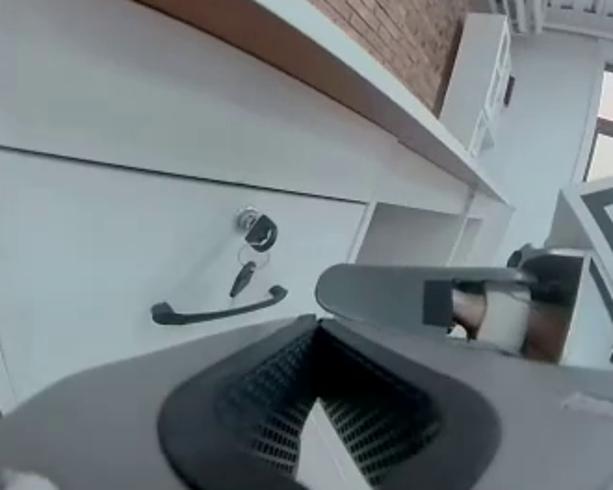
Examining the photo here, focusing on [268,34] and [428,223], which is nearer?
[268,34]

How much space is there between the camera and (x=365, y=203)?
0.988ft

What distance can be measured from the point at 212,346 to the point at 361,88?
151 millimetres

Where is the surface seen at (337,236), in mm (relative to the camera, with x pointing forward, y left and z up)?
(288, -31, 8)

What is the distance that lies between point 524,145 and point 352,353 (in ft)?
9.64

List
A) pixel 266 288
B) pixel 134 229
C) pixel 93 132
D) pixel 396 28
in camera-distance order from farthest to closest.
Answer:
pixel 396 28, pixel 266 288, pixel 134 229, pixel 93 132

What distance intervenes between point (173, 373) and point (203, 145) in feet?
0.40

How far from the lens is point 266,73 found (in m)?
0.15

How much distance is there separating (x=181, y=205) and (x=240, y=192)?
0.04 m

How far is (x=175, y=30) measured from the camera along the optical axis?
0.11 meters

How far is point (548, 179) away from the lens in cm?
199.8

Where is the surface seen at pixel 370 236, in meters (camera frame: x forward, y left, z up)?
(0.874, -0.202, 0.023)

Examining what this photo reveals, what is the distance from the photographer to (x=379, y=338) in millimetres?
94

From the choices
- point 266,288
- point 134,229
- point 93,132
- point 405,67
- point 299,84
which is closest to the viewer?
point 93,132

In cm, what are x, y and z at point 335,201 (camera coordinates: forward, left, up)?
(26.0, -2.7, 4.1)

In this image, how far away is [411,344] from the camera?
89mm

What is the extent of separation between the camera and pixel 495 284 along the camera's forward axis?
10.9cm

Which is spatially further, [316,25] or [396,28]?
[396,28]

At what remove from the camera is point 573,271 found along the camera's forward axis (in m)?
0.08

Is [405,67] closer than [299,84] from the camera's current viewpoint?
No

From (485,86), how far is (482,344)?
1846 mm

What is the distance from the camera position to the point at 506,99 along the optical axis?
6.099 ft

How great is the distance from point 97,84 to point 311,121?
14.1cm
